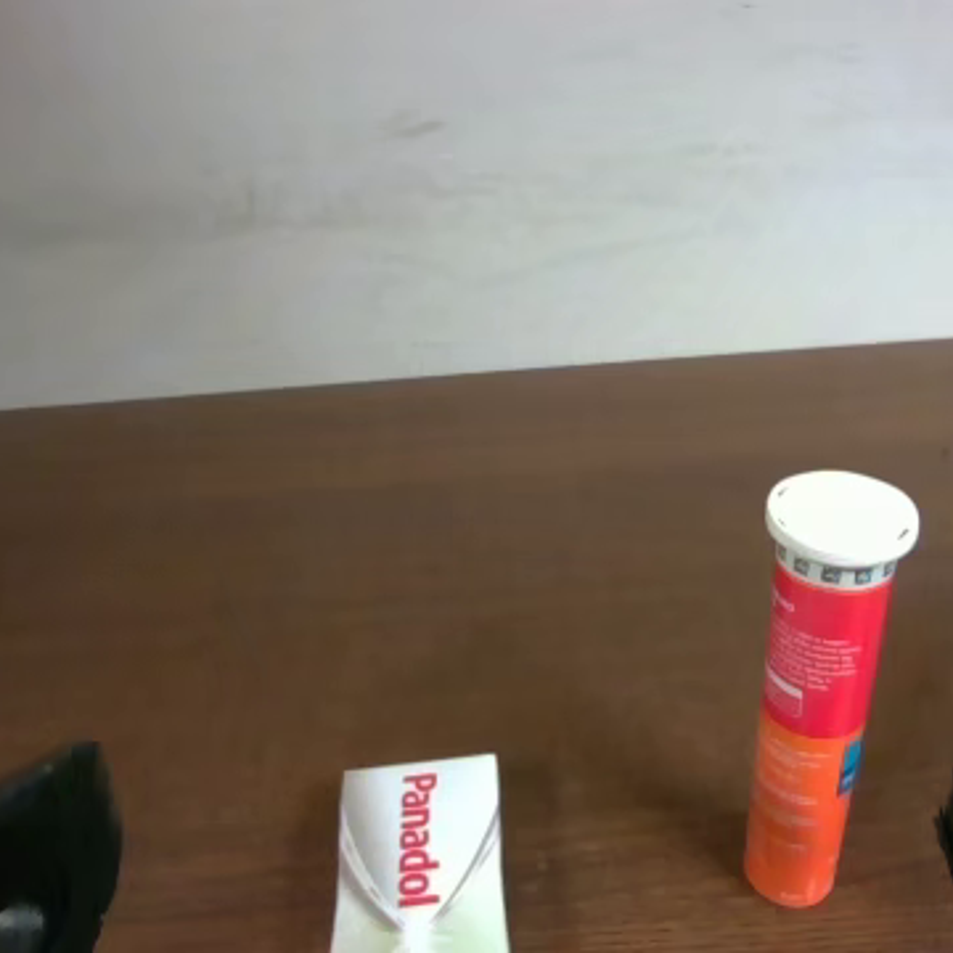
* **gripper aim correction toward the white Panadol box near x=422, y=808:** 3.5 cm to the left, then 13.4 cm down
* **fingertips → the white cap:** 12.9 cm
